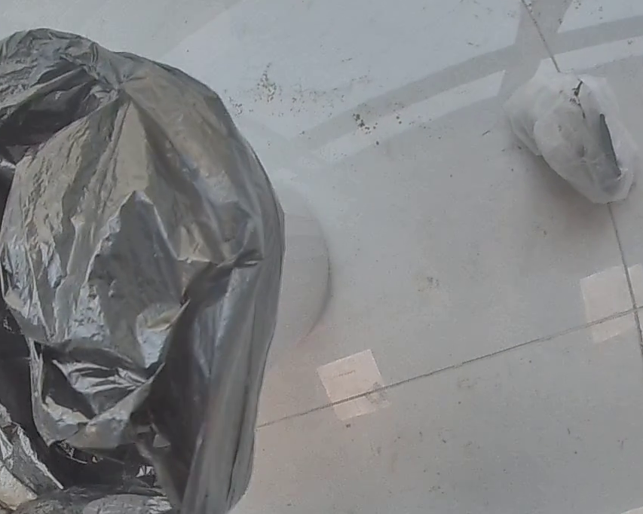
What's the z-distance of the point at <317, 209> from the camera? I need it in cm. 36.4
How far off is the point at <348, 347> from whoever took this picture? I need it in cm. 36.0
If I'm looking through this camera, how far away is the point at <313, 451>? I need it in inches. 14.6
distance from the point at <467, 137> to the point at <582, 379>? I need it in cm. 23.1
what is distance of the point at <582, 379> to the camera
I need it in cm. 28.9
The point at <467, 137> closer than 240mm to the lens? nope
